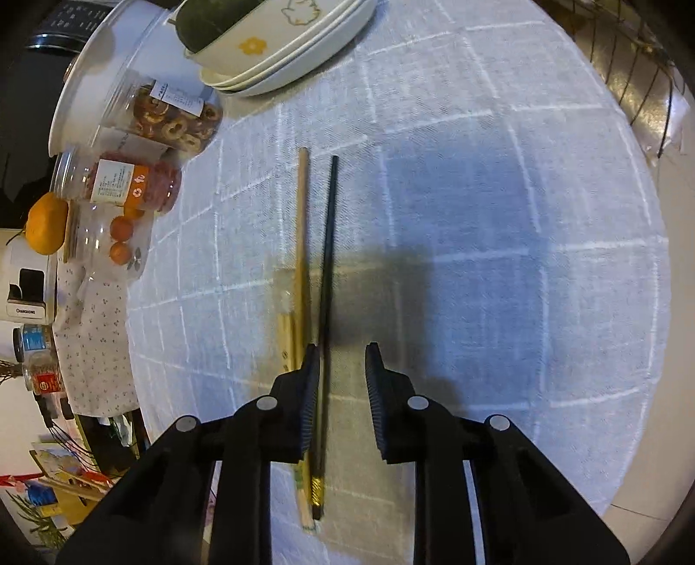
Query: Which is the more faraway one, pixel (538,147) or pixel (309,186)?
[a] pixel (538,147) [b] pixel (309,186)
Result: b
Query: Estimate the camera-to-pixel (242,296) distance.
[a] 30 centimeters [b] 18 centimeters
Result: b
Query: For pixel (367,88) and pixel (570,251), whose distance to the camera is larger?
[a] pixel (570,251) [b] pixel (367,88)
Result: b
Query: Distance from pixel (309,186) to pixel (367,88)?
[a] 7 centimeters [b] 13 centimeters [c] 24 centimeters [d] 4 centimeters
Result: a
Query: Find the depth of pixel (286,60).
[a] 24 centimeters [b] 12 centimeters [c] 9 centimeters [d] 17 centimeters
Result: b
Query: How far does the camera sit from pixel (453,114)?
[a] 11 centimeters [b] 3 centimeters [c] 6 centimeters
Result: a
